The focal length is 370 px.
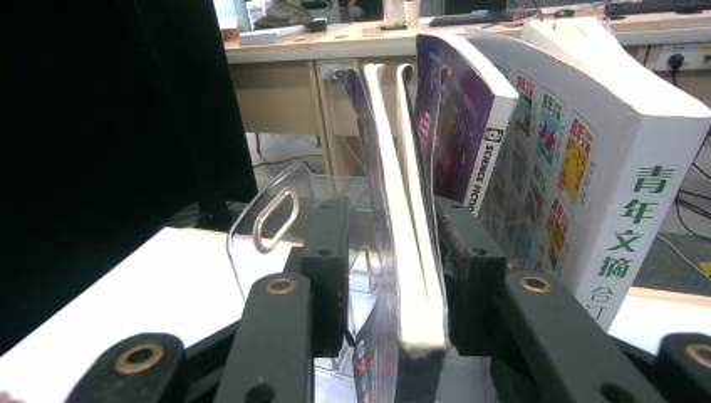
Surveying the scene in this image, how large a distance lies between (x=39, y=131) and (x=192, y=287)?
1.022 metres

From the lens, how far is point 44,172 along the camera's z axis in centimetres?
110.6

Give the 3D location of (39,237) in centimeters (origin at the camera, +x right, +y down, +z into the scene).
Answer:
(-97.4, 10.8, 111.4)

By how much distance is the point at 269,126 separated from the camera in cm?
180.4

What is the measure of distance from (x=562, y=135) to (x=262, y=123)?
1.779 meters

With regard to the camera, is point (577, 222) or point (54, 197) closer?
point (577, 222)

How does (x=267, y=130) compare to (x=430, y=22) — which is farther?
(x=267, y=130)

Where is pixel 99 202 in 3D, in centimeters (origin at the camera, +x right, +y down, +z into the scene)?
(-90.7, 0.0, 128.5)

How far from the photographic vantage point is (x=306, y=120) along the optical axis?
171.7cm

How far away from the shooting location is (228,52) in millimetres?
1633

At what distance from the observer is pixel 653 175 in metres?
0.106

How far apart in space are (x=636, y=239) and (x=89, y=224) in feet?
5.026

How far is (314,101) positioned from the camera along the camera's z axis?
164.5cm

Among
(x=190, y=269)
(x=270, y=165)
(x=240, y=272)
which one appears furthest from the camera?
(x=270, y=165)

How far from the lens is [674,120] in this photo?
0.317ft

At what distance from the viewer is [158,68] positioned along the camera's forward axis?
4.186ft

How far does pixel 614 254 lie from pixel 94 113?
58.99 inches

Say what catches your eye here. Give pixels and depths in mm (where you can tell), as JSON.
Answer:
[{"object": "thick white book", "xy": [586, 158], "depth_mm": 132}, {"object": "thin magazine", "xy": [409, 277]}, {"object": "purple book", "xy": [456, 126]}]
